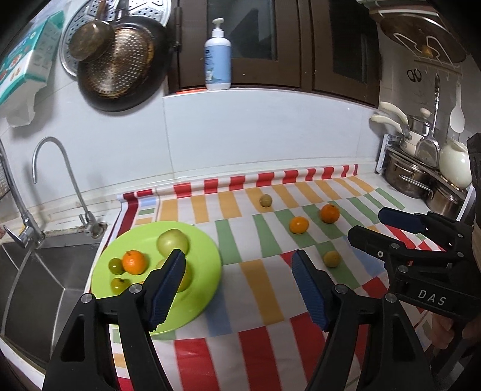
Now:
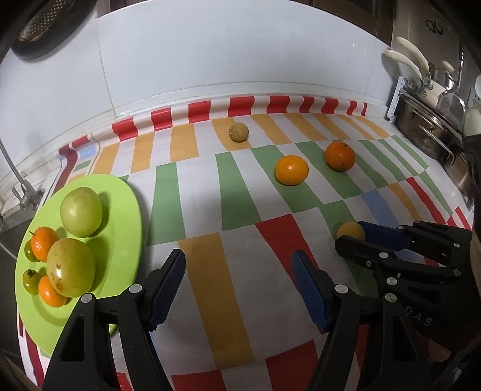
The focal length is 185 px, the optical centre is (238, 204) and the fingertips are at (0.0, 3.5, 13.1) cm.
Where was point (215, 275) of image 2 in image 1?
[260, 279]
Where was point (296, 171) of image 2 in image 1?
[301, 225]
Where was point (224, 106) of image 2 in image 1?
[254, 179]
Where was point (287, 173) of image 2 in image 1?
[296, 227]
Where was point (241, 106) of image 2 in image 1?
[265, 179]
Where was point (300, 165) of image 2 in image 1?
[304, 222]
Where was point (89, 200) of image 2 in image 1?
[183, 237]
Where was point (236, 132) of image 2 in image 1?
[264, 201]
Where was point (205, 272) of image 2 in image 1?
[255, 278]
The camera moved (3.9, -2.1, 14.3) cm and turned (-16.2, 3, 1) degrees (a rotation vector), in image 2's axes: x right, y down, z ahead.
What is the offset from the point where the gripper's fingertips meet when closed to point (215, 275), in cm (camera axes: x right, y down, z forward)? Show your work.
Match in image 1: (260, 279)
Lens distortion: small
With the camera's turn undone = (260, 279) rotated by (16.2, -3, -1) degrees = (250, 223)
Parallax in y = 223 - 275 = -52 px
Pixels from centre = 223 - 204 = 19 px
Depth = (focal length * move down - pixels from centre * move ahead) / parallax = (185 * (-2.1) - 19 * 14.3) / (-52) = (-388.5 - 271.7) / (-52) = -660.2 / (-52) = 12.7 cm
Right of the camera: about -1.7 cm
Down from the camera: about 5.2 cm
From the fingertips = (right, down, depth) - fingertips = (-1.7, 5.2, 12.7) - (0.0, 3.5, 13.1) = (-1.7, 1.7, -0.4) cm
If I closed now, would that point be between the fingertips? maybe
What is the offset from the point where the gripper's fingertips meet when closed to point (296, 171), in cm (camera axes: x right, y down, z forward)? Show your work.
Match in image 1: (301, 225)
Lens distortion: small
With the camera's turn undone = (301, 225) rotated by (16.2, -3, -1) degrees = (291, 171)
Parallax in x = 291 - 296 = -5 px, too small to triangulate
Estimated depth: about 18.1 cm
Right of the camera: about 5.9 cm
Down from the camera: about -3.4 cm
From the fingertips = (right, down, depth) - fingertips = (5.9, -3.4, 18.1) - (0.0, 3.5, 13.1) = (5.9, -6.9, 5.0) cm
If I closed now, would that point be between the fingertips? no
